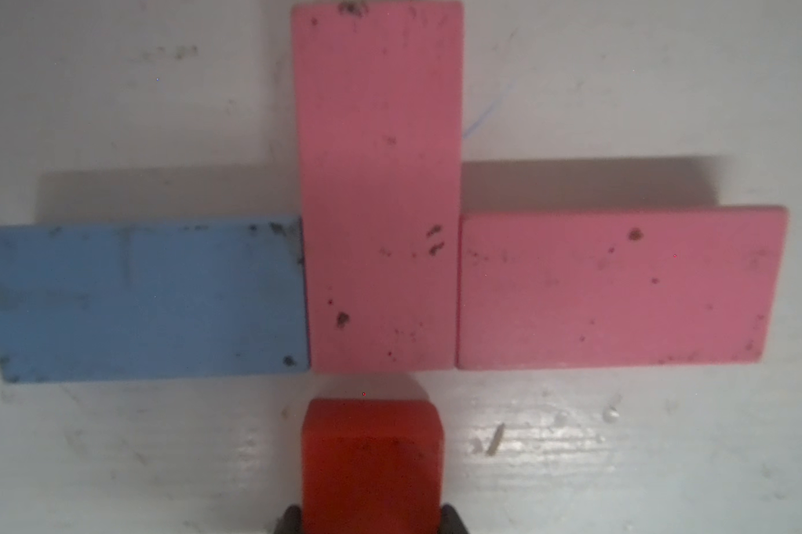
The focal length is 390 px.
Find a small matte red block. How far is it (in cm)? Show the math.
Location: (372, 446)
Edges: (303, 528), (437, 528)
Size in the image = 437 - 303 = 134 px
Real size ~ 2.8 cm
Distance from the camera = focal length * real size / size in the image = 390 * 2.8 / 134 = 8.1 cm
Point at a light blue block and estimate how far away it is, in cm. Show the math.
Location: (175, 299)
Edges: (137, 225), (142, 378)
Size in the image = sqrt((142 - 137)**2 + (378 - 225)**2) = 153 px
Real size ~ 2.7 cm
Distance from the camera = focal length * real size / size in the image = 390 * 2.7 / 153 = 6.9 cm
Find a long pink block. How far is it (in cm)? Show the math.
Location: (379, 53)
Edges: (301, 188), (459, 185)
Size in the image = sqrt((459 - 301)**2 + (188 - 185)**2) = 158 px
Real size ~ 2.7 cm
Distance from the camera = focal length * real size / size in the image = 390 * 2.7 / 158 = 6.7 cm
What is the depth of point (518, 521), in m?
0.100
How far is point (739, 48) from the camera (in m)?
0.074
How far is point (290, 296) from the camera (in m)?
0.072
